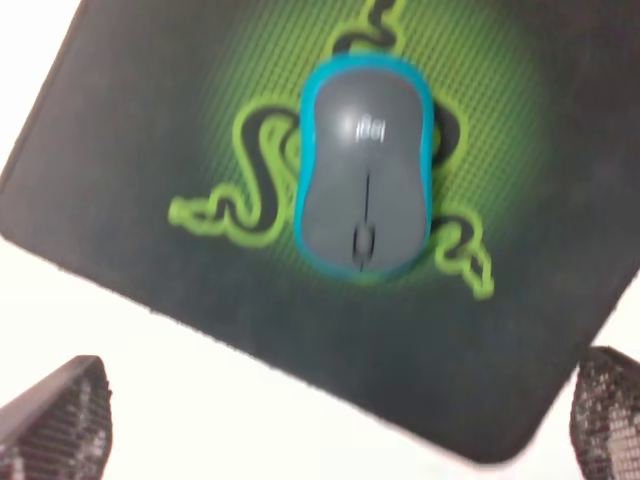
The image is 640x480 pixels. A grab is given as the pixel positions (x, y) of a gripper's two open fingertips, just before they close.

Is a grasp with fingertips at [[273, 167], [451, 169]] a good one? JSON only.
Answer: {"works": true}

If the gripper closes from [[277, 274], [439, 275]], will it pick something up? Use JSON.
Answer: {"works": false, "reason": "slips"}

